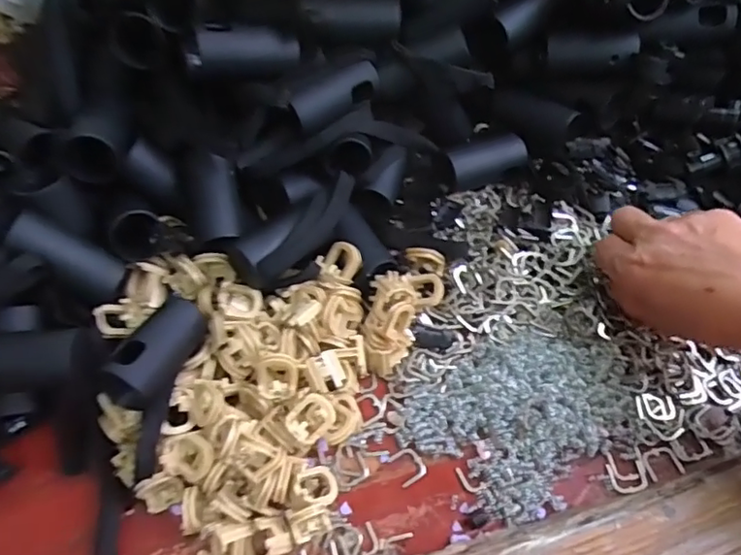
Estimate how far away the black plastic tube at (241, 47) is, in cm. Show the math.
Edge pixels: (183, 50), (300, 50)
Actual span ≈ 6.8 cm
Apparent span = 300 − 183 = 117 px
Focal length ≈ 590 px
Distance from the camera = focal length × actual span ÷ apparent span = 590 × 6.8 ÷ 117 = 34.3 cm
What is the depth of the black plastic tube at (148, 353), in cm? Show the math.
Edge pixels: (196, 305), (111, 399)
Actual span ≈ 6.9 cm
Apparent span = √((196 − 111)² + (399 − 305)²) = 127 px
Distance from the camera = focal length × actual span ÷ apparent span = 590 × 6.9 ÷ 127 = 32.1 cm
